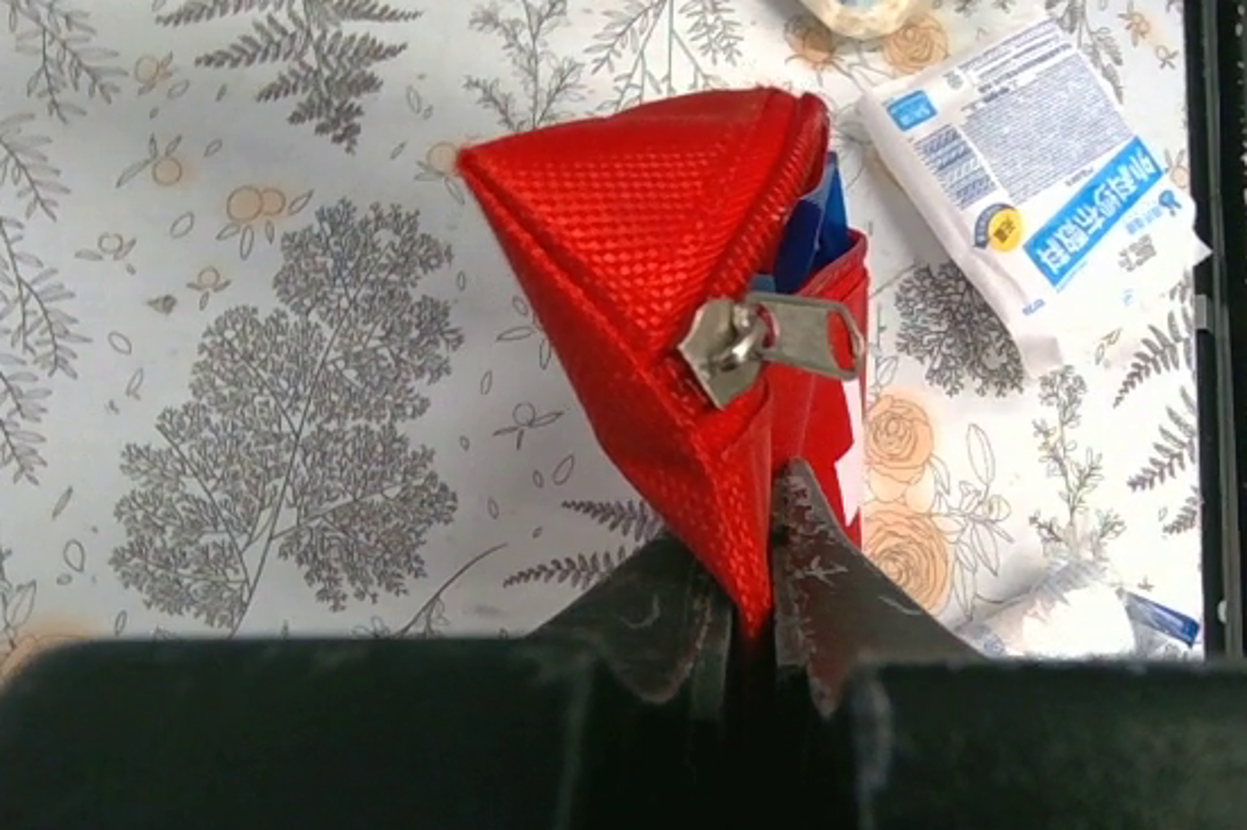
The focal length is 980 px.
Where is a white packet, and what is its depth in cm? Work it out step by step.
Location: (1057, 212)
Opposite edges: (954, 60), (1125, 308)
Size in the image = √((1125 - 954)² + (308 - 60)²) = 301 px
Real size ≈ 10.4 cm
Depth = focal length × real size / size in the image = 980 × 10.4 / 301 = 33.9 cm
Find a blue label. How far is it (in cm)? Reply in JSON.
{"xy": [1123, 180], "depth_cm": 34.3}
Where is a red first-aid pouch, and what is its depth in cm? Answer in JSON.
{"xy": [635, 200], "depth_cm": 8.9}
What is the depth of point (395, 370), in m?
0.292
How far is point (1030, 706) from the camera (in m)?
0.033
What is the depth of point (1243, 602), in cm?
34.0
